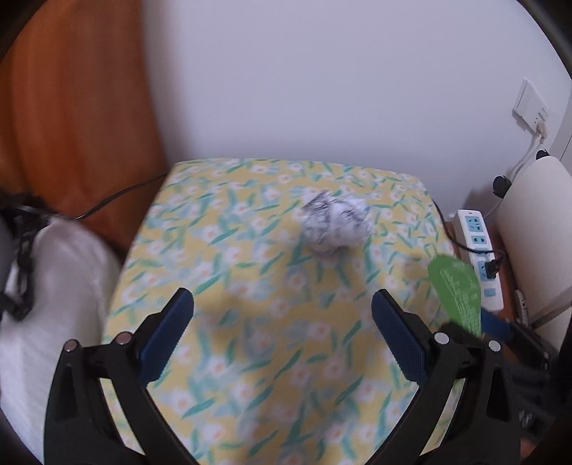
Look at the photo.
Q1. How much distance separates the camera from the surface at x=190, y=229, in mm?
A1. About 220 millimetres from the camera.

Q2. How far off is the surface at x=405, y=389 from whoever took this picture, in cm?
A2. Roughly 12.8 centimetres.

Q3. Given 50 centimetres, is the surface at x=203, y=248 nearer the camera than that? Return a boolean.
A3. true

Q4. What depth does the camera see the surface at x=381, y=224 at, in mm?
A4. Roughly 244 millimetres.

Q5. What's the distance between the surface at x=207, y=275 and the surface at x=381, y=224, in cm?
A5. The distance is about 20.0 centimetres.

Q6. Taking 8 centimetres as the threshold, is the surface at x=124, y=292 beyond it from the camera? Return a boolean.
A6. true

